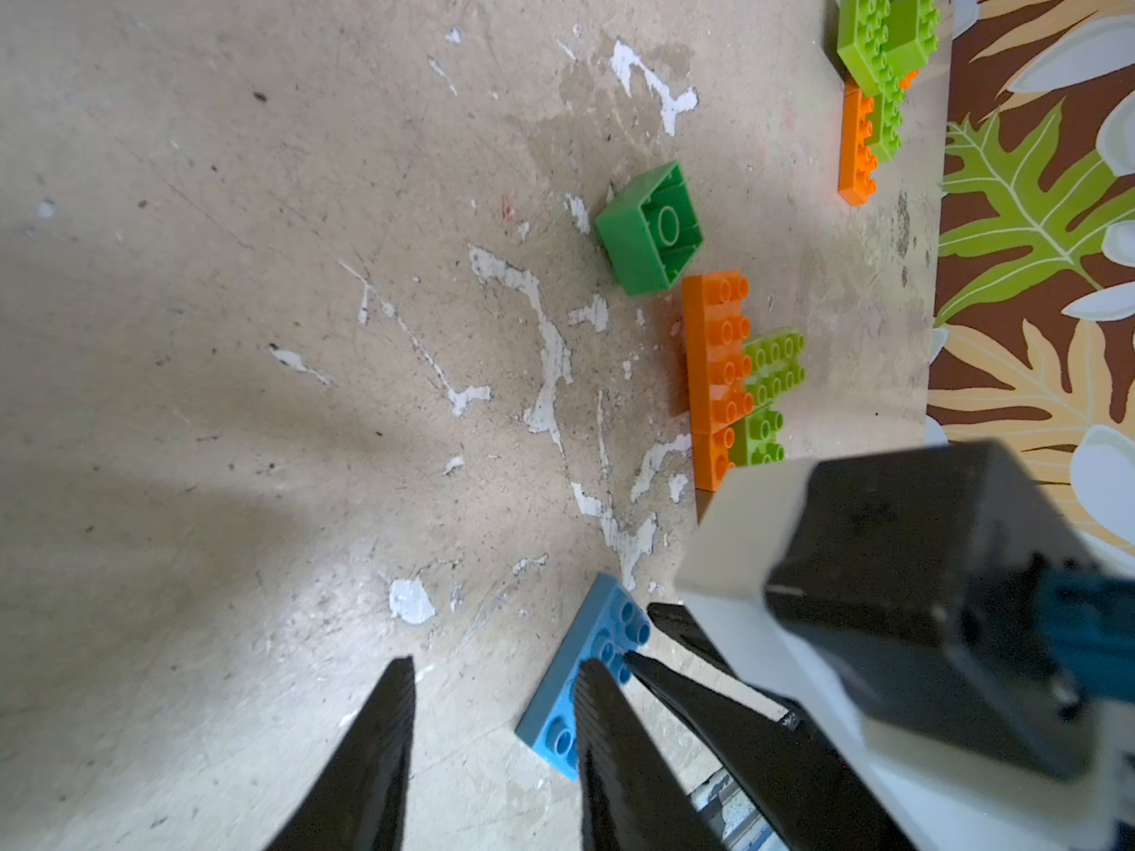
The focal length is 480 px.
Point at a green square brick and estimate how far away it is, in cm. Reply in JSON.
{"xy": [650, 227], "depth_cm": 17.1}
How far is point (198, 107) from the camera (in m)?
0.10
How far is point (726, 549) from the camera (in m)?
0.08
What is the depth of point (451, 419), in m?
0.15
